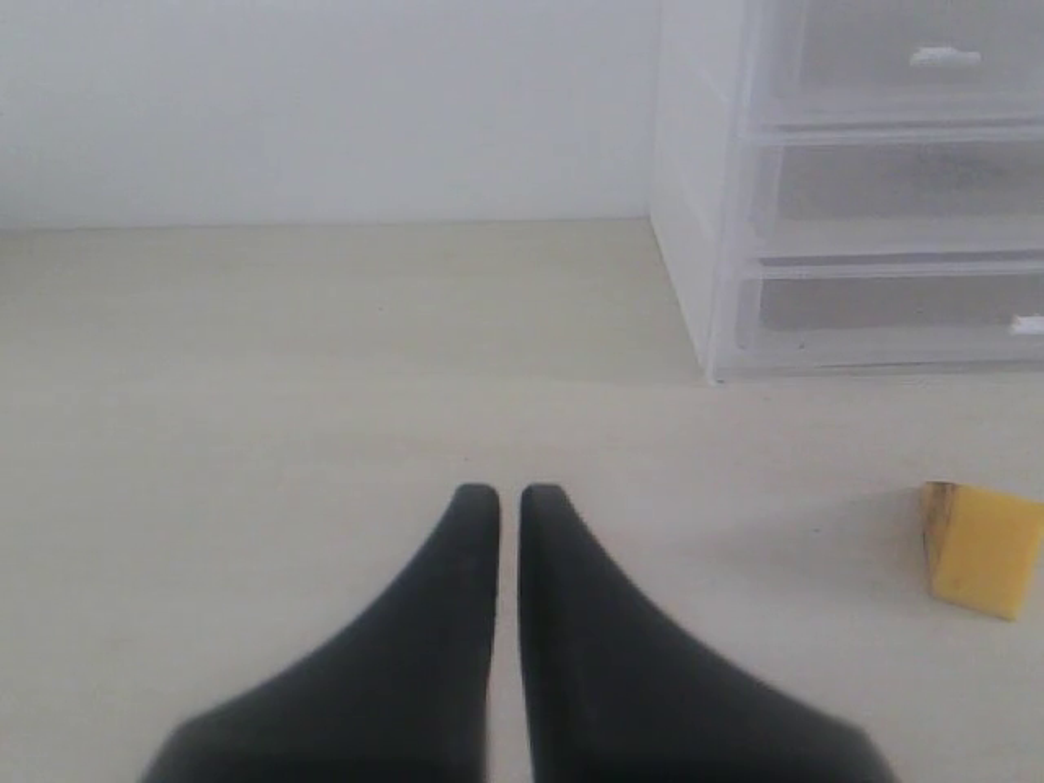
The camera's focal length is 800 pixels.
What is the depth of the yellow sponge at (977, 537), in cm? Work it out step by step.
Actual size ≈ 5.0 cm
Opposite edges: (962, 606), (988, 489)
Apparent size = √((988 − 962)² + (606 − 489)²) = 120 px
Depth = focal length × actual size ÷ apparent size = 800 × 5.0 ÷ 120 = 33.3 cm
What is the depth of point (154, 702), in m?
0.311
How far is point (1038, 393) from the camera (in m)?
0.457
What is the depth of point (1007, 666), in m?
0.311
